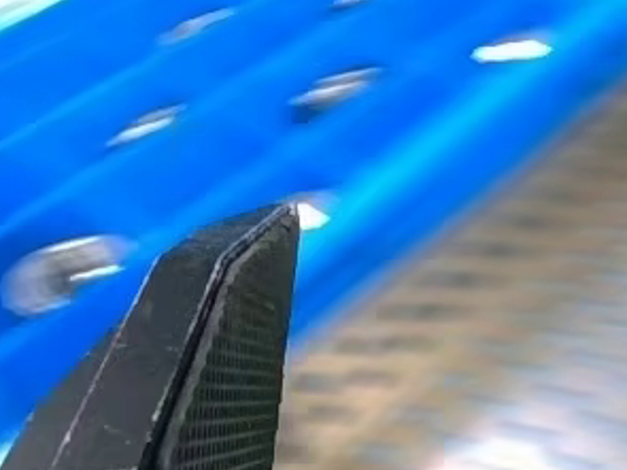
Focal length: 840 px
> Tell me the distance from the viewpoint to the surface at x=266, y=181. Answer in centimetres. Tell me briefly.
Maybe 27.5 centimeters.
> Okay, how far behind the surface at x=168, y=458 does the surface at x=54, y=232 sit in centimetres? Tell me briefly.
Just about 21.9 centimeters.
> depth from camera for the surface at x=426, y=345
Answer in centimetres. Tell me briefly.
The depth is 24.6 centimeters.
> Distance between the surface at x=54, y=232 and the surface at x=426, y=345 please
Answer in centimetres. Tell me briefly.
Roughly 12.7 centimeters in a straight line.
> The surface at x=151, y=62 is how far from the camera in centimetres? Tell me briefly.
Estimated at 34.1 centimeters.
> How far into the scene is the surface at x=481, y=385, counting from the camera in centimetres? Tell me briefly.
The surface at x=481, y=385 sits about 23.3 centimeters away.
